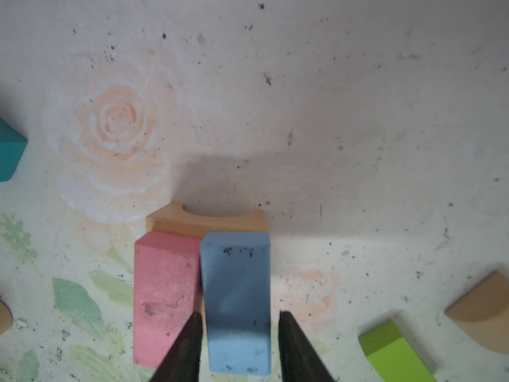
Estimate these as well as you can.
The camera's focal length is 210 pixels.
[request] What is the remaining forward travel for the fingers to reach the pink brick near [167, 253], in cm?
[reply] It's 0.9 cm.
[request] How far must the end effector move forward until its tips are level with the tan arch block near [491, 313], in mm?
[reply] Approximately 12 mm.
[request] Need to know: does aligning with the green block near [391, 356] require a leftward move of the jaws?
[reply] No
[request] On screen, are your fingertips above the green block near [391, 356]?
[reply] Yes.
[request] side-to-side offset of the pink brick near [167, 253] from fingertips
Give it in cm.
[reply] Roughly 2.9 cm to the left for the pink brick near [167, 253].
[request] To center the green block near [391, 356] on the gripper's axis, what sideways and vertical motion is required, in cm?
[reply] The sideways and vertical offset from the gripper's axis to the green block near [391, 356] is 9.0 cm to the right and 4.4 cm down.
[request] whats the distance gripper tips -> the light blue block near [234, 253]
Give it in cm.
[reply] Roughly 3.2 cm.
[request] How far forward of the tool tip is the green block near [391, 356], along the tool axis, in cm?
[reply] 1.2 cm.
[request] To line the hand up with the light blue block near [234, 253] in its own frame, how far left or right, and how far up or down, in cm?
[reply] Aligning the claw with the light blue block near [234, 253] in the gripper frame takes 0.1 cm to the left and 3.2 cm up.
